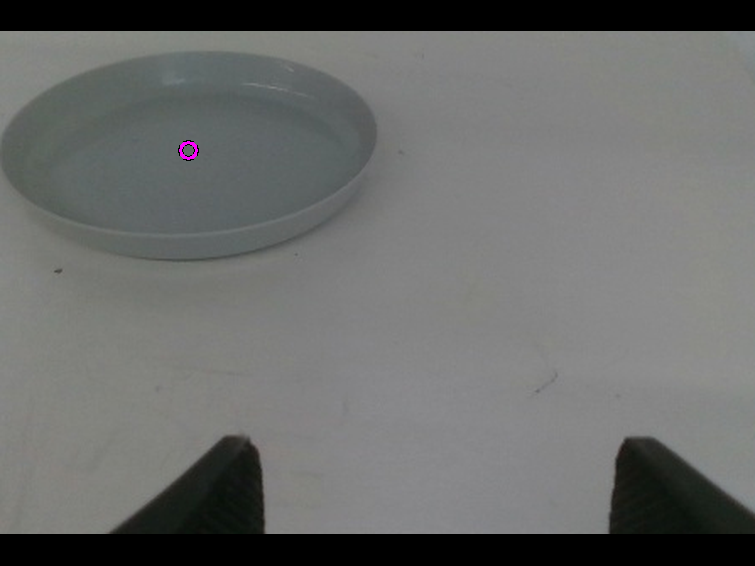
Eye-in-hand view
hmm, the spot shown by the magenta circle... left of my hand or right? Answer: For the spot shown by the magenta circle, it's left.
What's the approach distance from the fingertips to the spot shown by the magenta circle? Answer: Estimated 311 mm.
